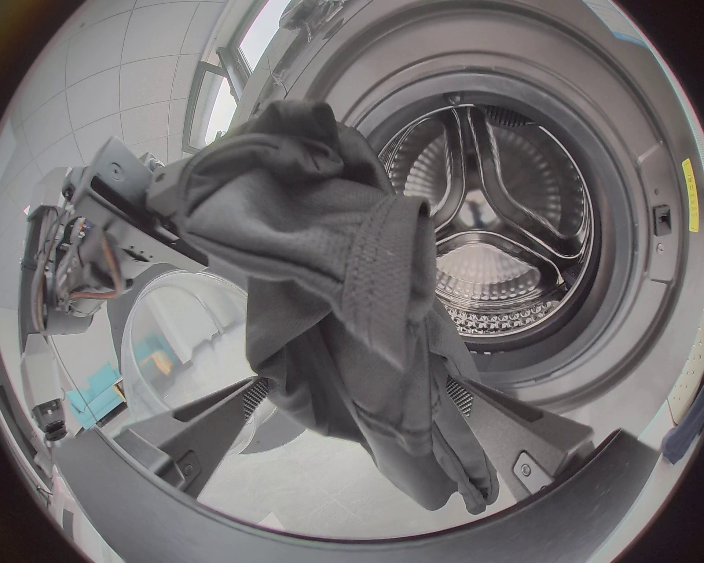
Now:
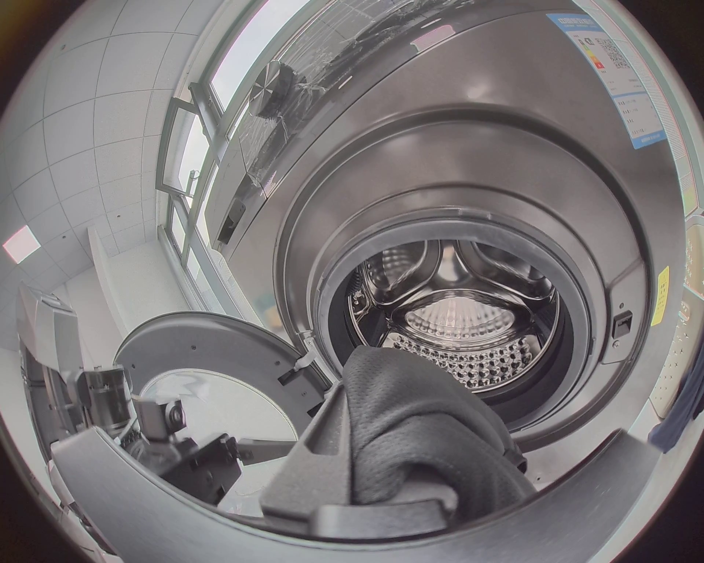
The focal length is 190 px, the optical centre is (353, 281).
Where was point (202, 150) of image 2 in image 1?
[230, 111]
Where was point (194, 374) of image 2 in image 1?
[189, 275]
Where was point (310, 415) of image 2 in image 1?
hidden
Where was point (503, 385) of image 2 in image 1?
[528, 328]
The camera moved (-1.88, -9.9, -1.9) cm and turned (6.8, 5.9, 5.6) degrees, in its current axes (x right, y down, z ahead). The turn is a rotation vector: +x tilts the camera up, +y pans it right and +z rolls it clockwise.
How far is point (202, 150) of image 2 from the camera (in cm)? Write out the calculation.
Same point in image 1: (230, 111)
Lens distortion: too large to triangulate
Depth by eye ≈ 130.8 cm
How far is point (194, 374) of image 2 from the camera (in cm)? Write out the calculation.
Same point in image 1: (189, 275)
Lens distortion: too large to triangulate
Depth by eye ≈ 21.4 cm
